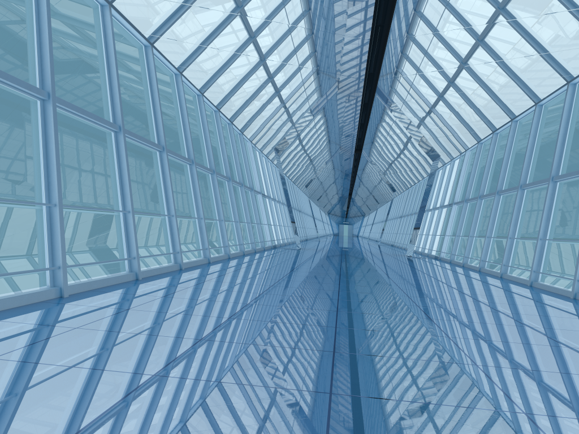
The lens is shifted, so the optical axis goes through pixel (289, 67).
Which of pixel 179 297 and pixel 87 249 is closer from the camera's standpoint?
pixel 179 297

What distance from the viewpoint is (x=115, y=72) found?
811 centimetres

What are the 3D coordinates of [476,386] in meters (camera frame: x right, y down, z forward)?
(1.14, 1.94, 2.91)

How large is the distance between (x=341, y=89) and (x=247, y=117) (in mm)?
6603

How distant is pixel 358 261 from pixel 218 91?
673 cm

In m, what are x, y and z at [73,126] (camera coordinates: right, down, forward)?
(-16.30, 4.46, 36.18)

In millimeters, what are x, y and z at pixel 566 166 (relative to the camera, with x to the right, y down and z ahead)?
(16838, 6019, 29065)

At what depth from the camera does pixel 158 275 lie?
7.70 m

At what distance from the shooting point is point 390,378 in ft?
9.72

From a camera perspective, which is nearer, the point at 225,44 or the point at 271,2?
the point at 271,2

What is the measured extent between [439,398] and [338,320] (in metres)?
2.28

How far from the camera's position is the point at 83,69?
39.1 meters

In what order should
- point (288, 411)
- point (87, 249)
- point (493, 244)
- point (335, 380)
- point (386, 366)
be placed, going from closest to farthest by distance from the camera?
point (288, 411) → point (335, 380) → point (386, 366) → point (493, 244) → point (87, 249)

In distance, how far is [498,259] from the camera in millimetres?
26041

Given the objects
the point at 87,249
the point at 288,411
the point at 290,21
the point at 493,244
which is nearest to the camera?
the point at 288,411

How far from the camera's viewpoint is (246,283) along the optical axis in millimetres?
7303

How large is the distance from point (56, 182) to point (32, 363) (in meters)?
2.97

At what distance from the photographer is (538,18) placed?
710 cm

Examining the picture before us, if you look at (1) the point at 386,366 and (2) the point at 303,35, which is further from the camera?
(2) the point at 303,35

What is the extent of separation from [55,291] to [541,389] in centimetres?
457

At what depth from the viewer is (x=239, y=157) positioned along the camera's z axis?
32696mm

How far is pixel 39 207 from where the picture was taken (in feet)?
113

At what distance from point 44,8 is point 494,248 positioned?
27.2 meters
